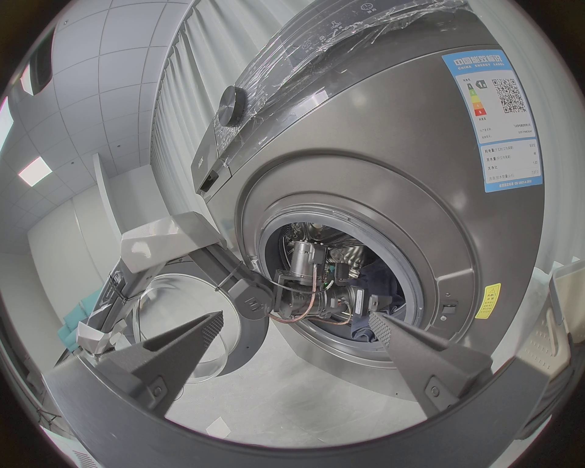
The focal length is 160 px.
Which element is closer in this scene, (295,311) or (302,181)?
(302,181)

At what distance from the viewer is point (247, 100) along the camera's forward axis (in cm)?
16.2

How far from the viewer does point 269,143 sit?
0.180m

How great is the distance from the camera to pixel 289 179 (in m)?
0.202

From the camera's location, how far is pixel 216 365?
0.351 m

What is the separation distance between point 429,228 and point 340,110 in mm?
136

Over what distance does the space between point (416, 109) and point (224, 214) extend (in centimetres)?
38.0

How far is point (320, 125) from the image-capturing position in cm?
13.4

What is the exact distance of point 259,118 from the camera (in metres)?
0.165

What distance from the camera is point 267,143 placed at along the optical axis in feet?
0.596

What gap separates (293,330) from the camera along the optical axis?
0.429m

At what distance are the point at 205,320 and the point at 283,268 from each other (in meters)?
0.334

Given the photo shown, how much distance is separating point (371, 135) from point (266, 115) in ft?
0.398

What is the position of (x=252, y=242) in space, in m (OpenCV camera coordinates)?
(-0.091, 0.020, 0.352)

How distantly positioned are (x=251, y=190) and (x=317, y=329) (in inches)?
13.76

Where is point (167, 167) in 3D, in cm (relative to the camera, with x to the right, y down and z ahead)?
(-200.9, -106.2, 201.6)

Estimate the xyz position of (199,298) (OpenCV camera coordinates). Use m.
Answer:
(-0.223, 0.157, 0.330)

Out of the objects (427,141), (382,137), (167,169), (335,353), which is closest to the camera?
(427,141)

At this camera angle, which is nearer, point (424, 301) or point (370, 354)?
point (424, 301)

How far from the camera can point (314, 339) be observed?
378 mm

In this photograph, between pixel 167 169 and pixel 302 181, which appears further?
pixel 167 169

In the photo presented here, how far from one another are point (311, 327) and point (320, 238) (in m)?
0.337

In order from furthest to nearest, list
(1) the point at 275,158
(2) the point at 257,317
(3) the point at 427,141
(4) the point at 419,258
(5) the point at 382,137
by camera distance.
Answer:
(2) the point at 257,317 → (1) the point at 275,158 → (4) the point at 419,258 → (5) the point at 382,137 → (3) the point at 427,141
